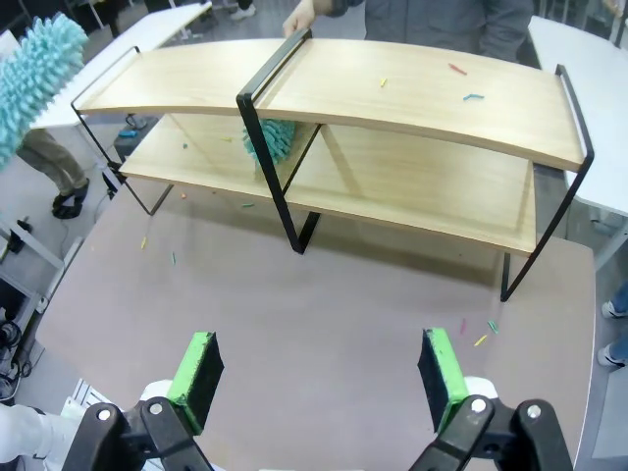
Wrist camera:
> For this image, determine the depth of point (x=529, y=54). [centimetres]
It's 137.9 centimetres away.
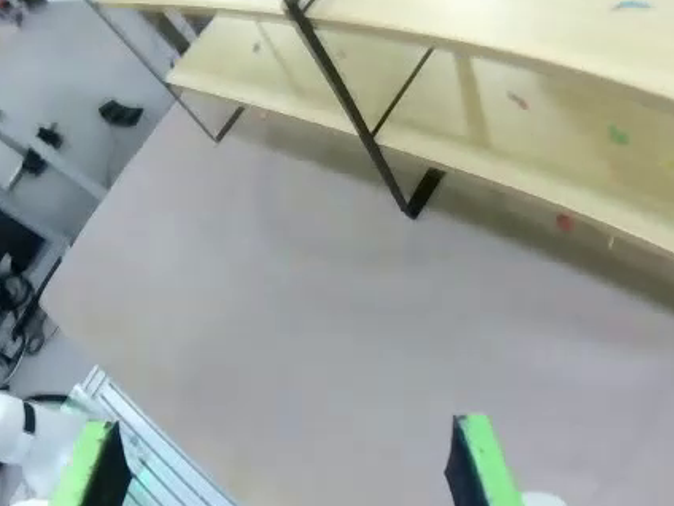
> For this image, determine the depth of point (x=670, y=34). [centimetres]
It's 31.7 centimetres away.
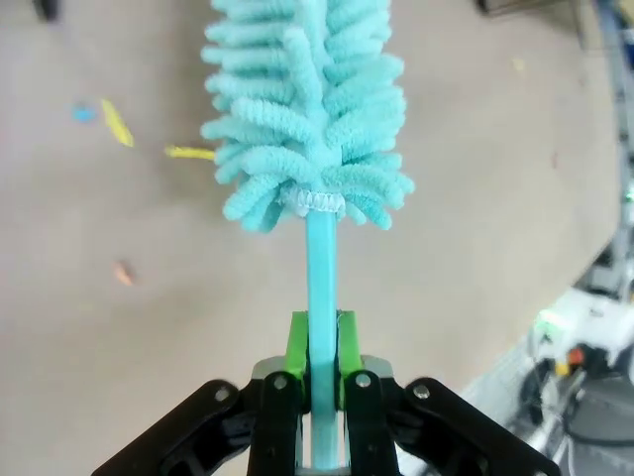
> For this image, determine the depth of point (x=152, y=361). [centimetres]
It's 20.6 centimetres away.
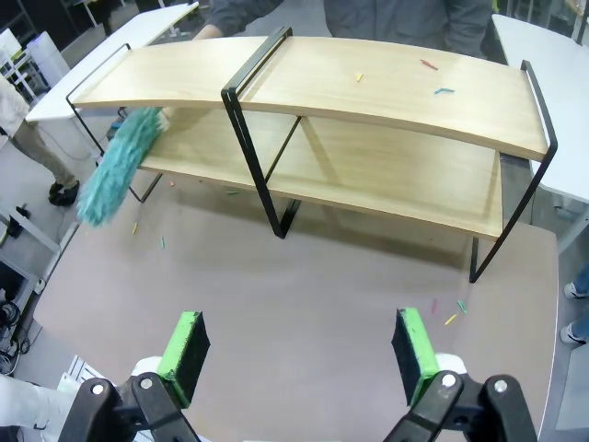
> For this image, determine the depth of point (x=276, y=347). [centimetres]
It's 57.0 centimetres away.
